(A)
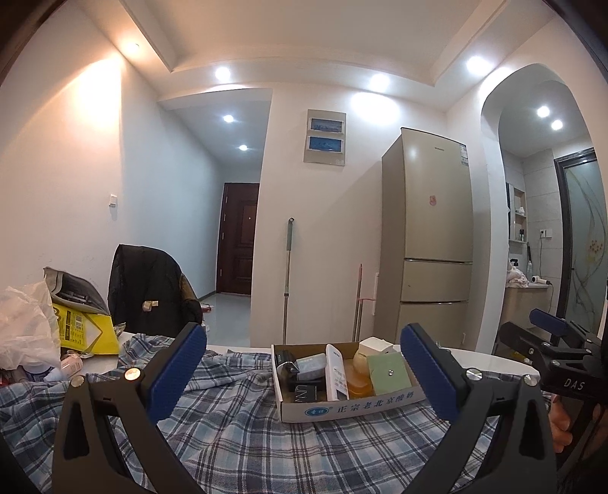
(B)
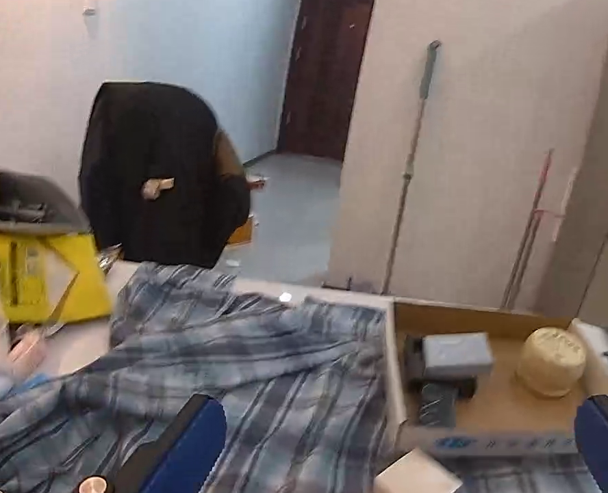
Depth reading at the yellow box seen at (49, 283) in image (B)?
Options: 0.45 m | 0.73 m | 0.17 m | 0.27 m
0.45 m
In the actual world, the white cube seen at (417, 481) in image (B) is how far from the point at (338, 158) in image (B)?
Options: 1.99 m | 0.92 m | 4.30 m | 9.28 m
4.30 m
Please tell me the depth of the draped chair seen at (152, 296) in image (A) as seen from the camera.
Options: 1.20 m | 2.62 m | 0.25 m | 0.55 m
1.20 m
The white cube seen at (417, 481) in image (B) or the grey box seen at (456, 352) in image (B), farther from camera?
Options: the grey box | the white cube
the grey box
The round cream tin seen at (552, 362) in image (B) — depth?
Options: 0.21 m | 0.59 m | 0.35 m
0.35 m
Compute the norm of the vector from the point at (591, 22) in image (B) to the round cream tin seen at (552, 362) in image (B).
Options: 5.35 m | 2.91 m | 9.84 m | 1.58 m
1.58 m
